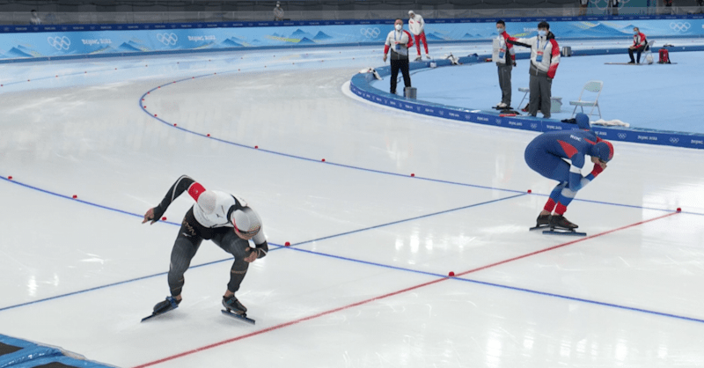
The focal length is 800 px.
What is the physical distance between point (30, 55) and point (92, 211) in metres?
18.8

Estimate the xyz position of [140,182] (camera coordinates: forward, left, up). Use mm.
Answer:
(8133, 2164, 13)

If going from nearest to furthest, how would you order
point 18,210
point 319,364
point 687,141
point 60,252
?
point 319,364 < point 60,252 < point 18,210 < point 687,141

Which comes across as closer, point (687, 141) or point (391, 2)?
point (687, 141)

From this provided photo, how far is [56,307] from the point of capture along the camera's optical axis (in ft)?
15.3

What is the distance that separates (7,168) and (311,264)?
5004 mm

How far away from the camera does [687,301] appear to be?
4738 mm

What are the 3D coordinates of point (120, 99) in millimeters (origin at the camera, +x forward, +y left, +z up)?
(15305, 4463, 1617)

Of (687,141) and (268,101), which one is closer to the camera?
(687,141)

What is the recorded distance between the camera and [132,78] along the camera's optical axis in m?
19.2

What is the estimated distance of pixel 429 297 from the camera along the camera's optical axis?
483 centimetres

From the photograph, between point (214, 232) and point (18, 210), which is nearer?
point (214, 232)

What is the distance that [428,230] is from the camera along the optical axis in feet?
20.9

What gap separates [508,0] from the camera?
3875 centimetres

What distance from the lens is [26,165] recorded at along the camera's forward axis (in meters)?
9.05

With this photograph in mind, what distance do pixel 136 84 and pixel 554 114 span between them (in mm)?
9826

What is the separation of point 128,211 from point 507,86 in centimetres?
721

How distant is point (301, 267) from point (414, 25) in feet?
52.1

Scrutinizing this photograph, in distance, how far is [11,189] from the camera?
7.88 m

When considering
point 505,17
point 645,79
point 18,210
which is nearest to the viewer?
point 18,210

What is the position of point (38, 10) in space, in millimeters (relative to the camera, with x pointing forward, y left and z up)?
(29125, 11490, 6365)

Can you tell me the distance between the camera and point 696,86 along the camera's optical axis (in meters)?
15.6

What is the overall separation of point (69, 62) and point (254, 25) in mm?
7623
